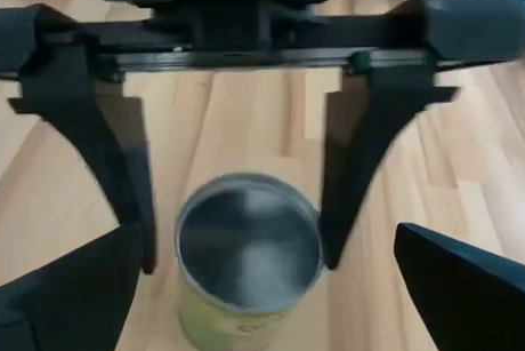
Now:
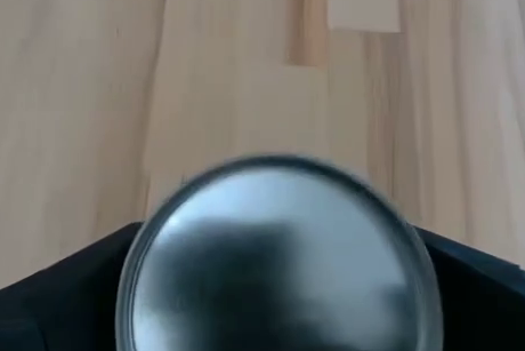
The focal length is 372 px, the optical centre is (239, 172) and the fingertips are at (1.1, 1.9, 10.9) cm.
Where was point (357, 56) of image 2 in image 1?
[321, 156]
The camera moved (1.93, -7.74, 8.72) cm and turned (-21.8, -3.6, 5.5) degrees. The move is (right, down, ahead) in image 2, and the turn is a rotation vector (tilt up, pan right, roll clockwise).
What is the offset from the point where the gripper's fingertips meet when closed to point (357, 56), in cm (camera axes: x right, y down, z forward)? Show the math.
Match in image 1: (321, 156)
Lens distortion: small
Without the rotation = (321, 156) rotated by (21.8, 3.6, -5.5) degrees = (346, -8)
Disparity in y = -8 - 56 = -64 px
Pixels from centre = -8 - 172 = -180 px
Depth = (focal length * move down - pixels from centre * move ahead) / disparity = (372 * (-7.74) - (-180) * 8.72) / (-64) = (-2879.28 - (-1569.6)) / (-64) = -1309.68 / (-64) = 20.5 cm
Right of the camera = (x - centre x) * depth / focal length = (357 - 239) * 20.5 / 372 = 6.5 cm
Down from the camera = (y - centre y) * depth / focal length = (56 - 172) * 20.5 / 372 = -6.4 cm
Offset = (right, down, depth) - fingertips = (6.5, -6.4, 20.5) - (1.1, 1.9, 10.9) = (5.4, -8.3, 9.6) cm
If I closed now, would that point be between the fingertips? no
